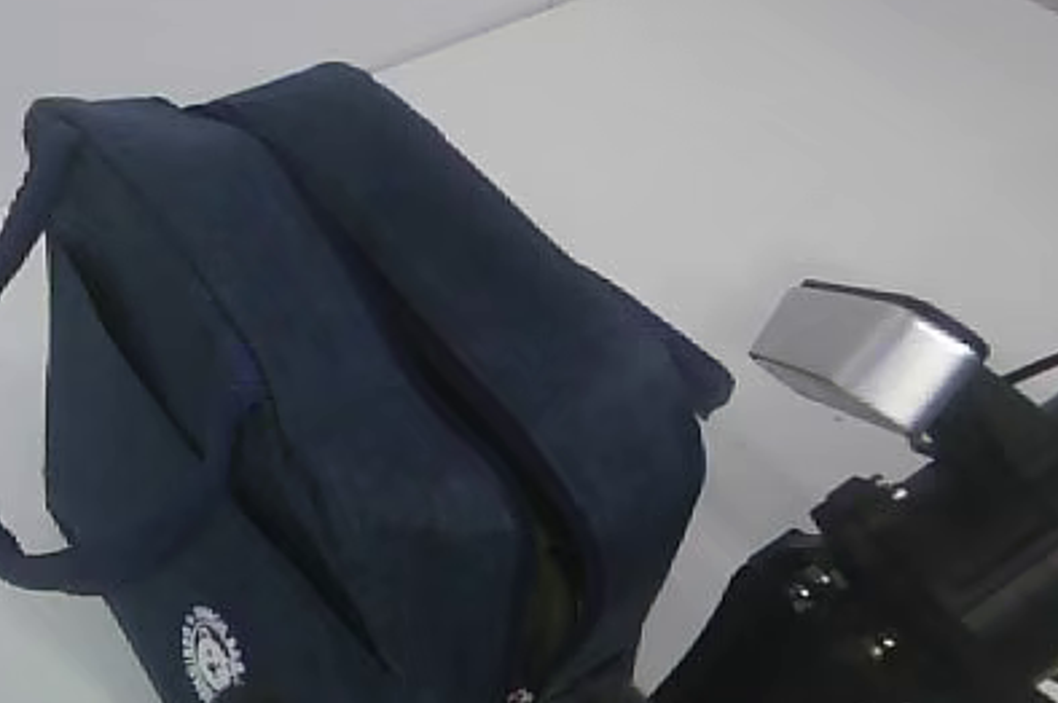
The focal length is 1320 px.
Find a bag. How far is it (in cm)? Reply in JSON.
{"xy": [377, 465], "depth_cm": 30.1}
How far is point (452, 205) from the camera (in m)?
0.355
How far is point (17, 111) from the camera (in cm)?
61.8
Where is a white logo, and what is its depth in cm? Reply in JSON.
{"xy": [216, 666], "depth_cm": 36.0}
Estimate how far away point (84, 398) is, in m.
0.391
